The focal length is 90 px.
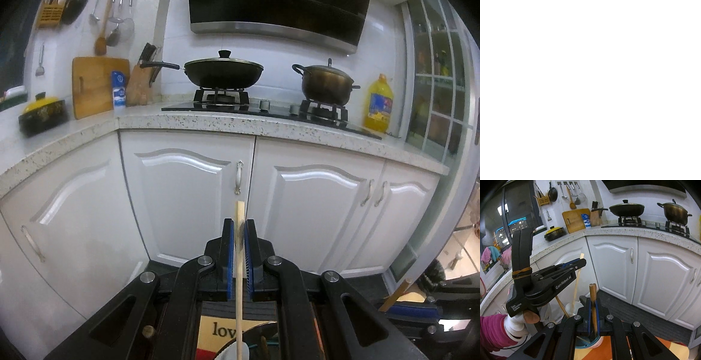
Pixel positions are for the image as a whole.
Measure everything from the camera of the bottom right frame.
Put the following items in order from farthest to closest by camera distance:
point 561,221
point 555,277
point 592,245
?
point 561,221
point 592,245
point 555,277

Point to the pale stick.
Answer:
[578,277]

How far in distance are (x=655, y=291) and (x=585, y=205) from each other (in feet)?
4.018

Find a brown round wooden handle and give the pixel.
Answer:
(592,291)

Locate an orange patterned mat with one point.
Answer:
(610, 349)

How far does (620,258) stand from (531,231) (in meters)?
0.586

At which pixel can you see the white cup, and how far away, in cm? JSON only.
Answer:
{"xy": [572, 309], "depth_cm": 20.5}

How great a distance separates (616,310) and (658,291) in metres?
0.486

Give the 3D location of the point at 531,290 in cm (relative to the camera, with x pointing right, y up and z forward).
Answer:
(-7.2, -2.3, 8.3)

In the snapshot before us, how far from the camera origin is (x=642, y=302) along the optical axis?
62.6 cm

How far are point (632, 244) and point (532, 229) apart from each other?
1.684 feet

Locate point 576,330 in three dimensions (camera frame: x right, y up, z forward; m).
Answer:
(-0.013, -0.052, 0.061)

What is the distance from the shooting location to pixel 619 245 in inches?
21.12

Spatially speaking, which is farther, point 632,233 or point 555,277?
point 632,233

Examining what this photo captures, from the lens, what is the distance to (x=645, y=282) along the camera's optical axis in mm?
520

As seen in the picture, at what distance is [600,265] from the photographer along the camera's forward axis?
79.6cm

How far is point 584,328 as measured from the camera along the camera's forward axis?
62mm

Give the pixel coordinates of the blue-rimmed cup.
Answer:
(587,344)

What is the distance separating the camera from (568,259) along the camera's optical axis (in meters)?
0.666

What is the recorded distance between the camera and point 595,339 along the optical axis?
0.508 ft

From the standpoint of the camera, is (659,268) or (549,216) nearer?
(659,268)

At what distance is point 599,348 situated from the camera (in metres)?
0.196
